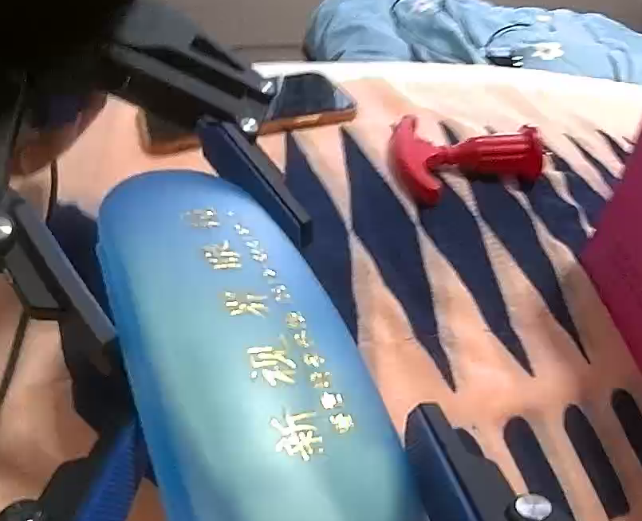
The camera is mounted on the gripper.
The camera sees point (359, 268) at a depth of 231 mm.
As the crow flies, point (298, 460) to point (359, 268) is 152 mm.
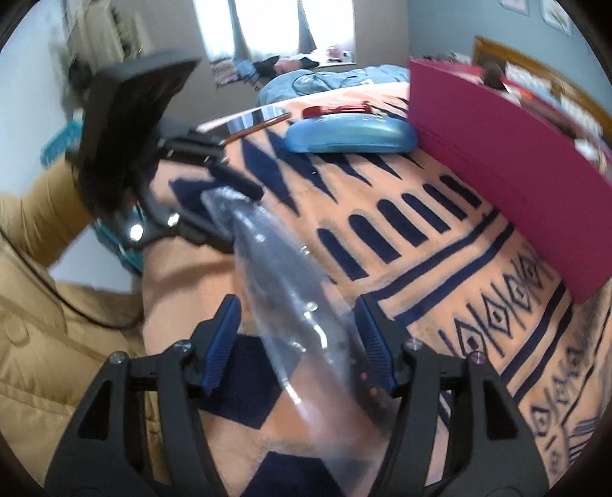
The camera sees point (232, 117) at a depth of 372 mm.
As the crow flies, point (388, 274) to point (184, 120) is 2264 mm.
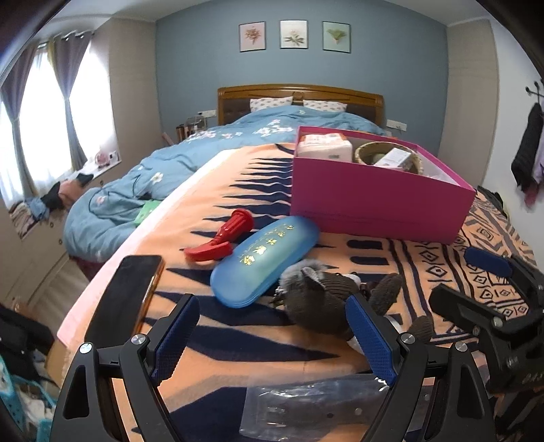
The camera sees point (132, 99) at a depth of 1627 mm.
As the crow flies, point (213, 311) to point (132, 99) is 2758 mm.
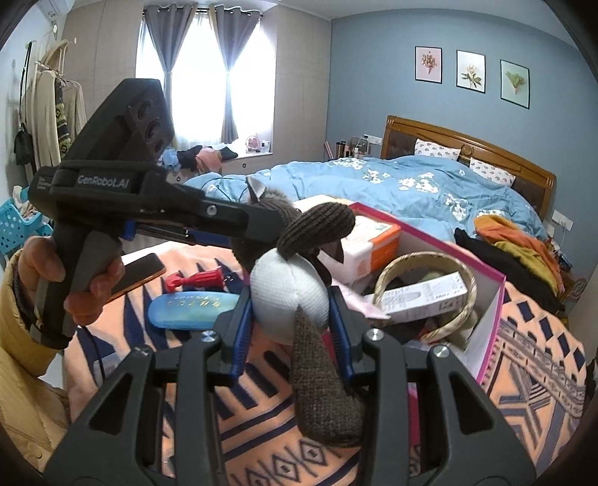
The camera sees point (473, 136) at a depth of 1391 mm.
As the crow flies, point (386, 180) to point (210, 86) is 2020 mm.
